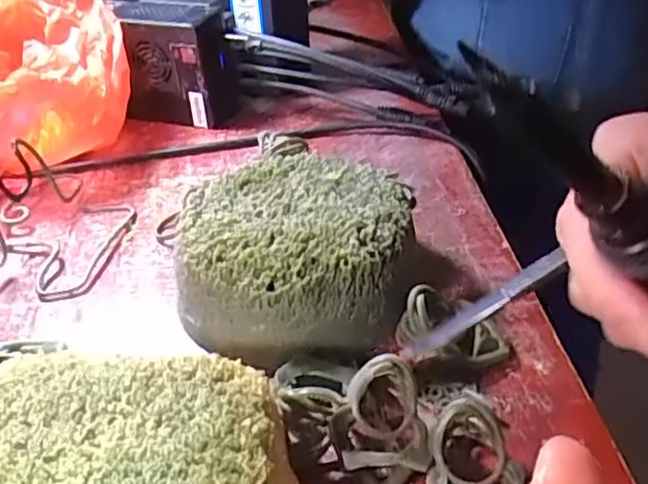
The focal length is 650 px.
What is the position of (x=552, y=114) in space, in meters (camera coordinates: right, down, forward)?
(0.242, -0.135, 0.693)

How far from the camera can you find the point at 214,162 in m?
0.414

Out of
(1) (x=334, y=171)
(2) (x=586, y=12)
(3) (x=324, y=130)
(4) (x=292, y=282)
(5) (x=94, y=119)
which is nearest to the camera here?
(4) (x=292, y=282)

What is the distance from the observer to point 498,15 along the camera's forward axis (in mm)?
669

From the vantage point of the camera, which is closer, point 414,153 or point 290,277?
point 290,277

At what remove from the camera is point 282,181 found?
0.990ft

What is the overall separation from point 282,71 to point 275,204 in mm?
188

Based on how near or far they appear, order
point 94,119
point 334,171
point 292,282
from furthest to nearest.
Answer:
point 94,119, point 334,171, point 292,282

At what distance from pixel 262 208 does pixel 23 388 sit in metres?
0.119

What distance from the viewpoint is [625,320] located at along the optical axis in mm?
166

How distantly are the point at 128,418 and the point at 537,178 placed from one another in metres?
0.604

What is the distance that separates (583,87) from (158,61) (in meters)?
0.472

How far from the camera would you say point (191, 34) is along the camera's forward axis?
40.6 centimetres

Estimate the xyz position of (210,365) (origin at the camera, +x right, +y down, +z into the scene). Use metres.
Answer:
(-0.038, 0.041, 0.215)

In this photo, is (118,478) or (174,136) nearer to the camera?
(118,478)

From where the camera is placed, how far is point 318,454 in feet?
0.755

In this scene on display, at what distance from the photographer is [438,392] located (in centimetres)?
25.1

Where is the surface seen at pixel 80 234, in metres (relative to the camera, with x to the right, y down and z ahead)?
(-0.134, -0.004, 0.358)

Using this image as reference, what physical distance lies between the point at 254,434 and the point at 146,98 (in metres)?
0.323

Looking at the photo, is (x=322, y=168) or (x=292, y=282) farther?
(x=322, y=168)

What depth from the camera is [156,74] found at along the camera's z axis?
1.442ft

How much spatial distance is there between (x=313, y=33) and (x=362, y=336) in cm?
32.9

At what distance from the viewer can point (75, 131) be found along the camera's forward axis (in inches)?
14.74
